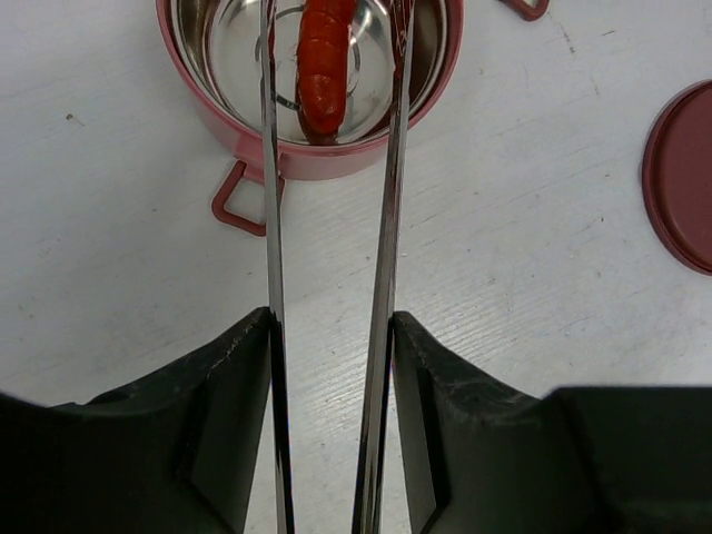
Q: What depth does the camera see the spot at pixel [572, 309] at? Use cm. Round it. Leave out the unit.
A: 30
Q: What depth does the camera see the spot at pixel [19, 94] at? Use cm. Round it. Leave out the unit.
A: 24
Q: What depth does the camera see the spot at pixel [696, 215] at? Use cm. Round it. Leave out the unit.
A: 30
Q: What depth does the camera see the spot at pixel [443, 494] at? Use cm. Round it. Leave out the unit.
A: 7
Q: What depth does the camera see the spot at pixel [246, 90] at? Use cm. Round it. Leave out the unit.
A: 26
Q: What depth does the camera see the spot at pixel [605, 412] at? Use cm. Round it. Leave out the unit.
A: 3
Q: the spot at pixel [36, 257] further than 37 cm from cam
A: No
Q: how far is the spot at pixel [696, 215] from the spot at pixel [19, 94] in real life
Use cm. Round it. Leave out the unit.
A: 43
